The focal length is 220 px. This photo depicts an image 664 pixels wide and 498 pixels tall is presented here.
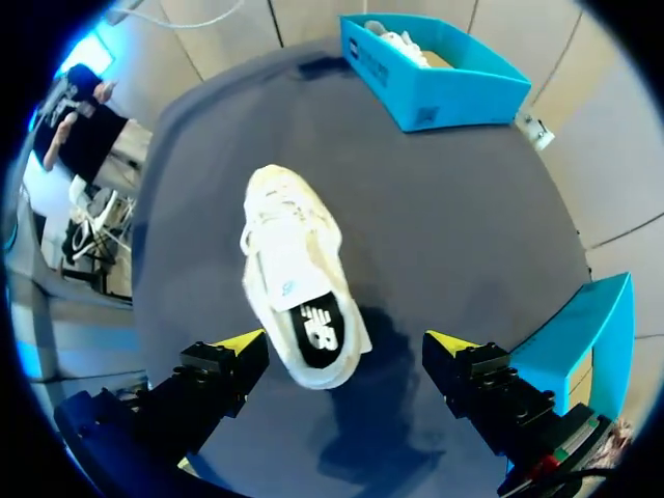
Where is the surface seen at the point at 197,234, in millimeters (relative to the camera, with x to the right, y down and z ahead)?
(-259, -35, 316)

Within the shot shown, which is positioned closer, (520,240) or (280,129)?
(520,240)

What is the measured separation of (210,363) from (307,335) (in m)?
0.17

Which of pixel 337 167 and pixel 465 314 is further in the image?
pixel 337 167

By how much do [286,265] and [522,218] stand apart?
386 millimetres

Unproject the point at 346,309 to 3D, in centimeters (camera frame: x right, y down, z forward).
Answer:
(0.0, 5.0, 19.5)

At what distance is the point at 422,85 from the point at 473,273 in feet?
0.94

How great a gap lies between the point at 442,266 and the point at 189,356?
29.5 centimetres

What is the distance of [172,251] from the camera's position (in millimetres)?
313

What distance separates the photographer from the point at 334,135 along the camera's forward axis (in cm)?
34.3

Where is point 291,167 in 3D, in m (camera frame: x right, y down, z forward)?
(-0.091, -0.145, 0.332)

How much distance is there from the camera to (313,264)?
0.618ft

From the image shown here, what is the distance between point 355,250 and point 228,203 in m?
0.23

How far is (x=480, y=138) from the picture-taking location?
0.33 meters

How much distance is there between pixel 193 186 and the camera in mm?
342

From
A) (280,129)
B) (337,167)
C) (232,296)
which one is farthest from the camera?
(280,129)

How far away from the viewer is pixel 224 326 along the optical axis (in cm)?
27.8

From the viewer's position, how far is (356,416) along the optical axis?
0.24 metres

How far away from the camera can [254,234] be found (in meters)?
0.21

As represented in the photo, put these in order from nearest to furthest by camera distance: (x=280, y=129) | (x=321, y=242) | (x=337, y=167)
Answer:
(x=321, y=242) → (x=337, y=167) → (x=280, y=129)

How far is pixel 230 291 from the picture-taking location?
11.43 inches

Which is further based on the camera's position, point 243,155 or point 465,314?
point 243,155

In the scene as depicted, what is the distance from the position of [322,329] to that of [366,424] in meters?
0.16
